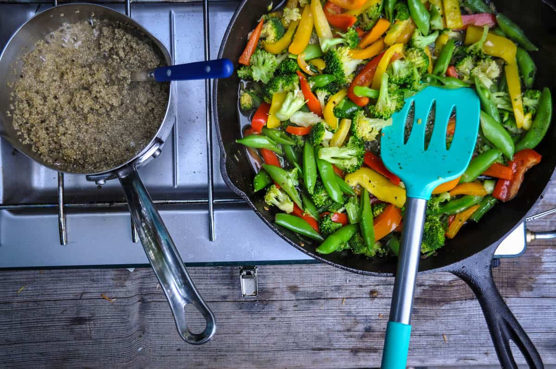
- What distance separates the slotted spatula head at (x=436, y=153) from the spoon in saucepan at (x=186, y=71)?
- roughly 23.5 centimetres
- What does the slotted spatula head measure across?
- roughly 8.4 centimetres
- Could you tell me how long the broccoli floret at (x=387, y=99) is in the real world?
- roughly 4.2 centimetres
- Tell me the distance from the viewpoint to the spoon in saucepan at (x=186, y=71).
- roughly 37.7 centimetres
